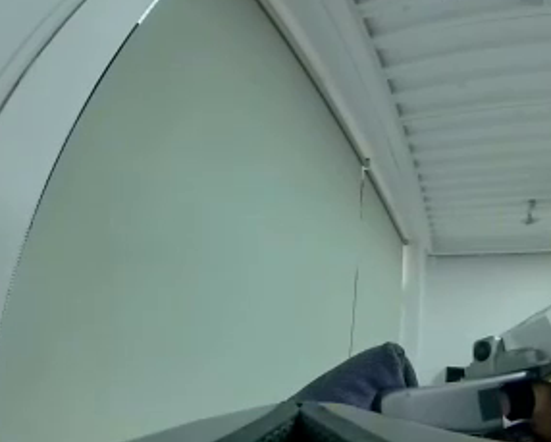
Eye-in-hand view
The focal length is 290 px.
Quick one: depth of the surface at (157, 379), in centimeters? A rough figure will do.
64 centimeters
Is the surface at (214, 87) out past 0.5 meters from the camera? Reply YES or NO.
YES
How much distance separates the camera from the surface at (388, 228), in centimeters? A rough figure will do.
287 centimeters
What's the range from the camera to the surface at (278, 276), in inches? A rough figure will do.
45 inches
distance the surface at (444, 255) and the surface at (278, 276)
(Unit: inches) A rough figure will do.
143 inches
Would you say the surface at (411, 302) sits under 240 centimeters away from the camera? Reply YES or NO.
NO
